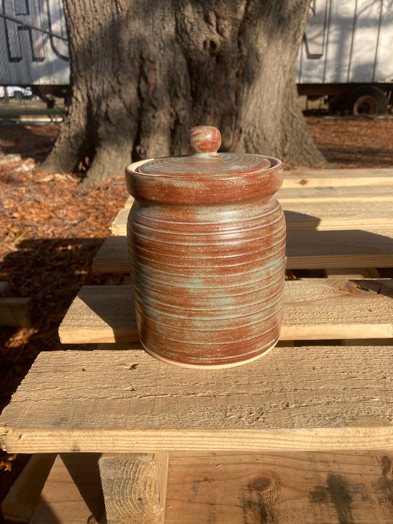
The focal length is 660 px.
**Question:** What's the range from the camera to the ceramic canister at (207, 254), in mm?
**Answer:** Approx. 545 mm

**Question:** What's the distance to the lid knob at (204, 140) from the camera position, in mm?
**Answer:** Approx. 583 mm

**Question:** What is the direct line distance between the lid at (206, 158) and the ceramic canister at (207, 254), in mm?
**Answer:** Approx. 93 mm

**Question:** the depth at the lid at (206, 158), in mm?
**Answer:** Approx. 583 mm

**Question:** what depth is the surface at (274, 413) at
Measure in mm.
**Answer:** Approx. 538 mm

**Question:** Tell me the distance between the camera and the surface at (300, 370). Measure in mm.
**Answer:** Approx. 590 mm

